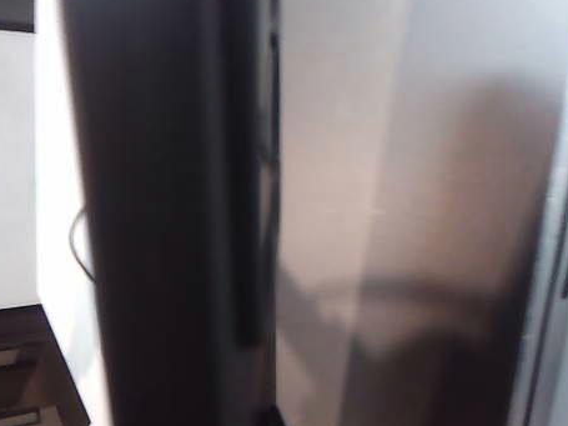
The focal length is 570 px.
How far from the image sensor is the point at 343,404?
0.175m

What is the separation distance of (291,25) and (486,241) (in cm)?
10.3

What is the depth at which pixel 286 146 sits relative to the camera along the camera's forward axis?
197 mm

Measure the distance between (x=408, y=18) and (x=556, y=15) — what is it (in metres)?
0.042

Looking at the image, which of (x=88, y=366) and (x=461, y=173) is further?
(x=88, y=366)

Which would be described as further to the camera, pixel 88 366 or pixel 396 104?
pixel 88 366

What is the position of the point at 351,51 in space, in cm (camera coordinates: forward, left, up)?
(16.3, -1.9, 4.6)

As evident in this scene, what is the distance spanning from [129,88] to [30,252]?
294.6 centimetres

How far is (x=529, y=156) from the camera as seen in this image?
115 millimetres

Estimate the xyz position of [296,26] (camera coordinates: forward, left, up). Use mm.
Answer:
(187, -4, 61)

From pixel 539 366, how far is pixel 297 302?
91 millimetres

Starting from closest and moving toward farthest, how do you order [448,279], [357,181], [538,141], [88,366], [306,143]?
1. [538,141]
2. [448,279]
3. [357,181]
4. [306,143]
5. [88,366]

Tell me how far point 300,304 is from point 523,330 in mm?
87

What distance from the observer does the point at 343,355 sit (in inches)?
6.82

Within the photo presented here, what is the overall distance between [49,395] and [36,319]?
557mm

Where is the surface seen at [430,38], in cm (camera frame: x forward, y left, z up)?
(13.7, -3.5, 4.2)

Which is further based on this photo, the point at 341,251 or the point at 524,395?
the point at 341,251

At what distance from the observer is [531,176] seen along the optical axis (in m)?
0.115

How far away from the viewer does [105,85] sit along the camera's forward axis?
5.0 centimetres

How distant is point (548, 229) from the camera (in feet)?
0.367

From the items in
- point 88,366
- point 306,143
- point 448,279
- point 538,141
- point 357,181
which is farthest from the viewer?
point 88,366

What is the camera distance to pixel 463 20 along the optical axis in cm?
12.8

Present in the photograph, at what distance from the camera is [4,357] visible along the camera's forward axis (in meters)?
3.331
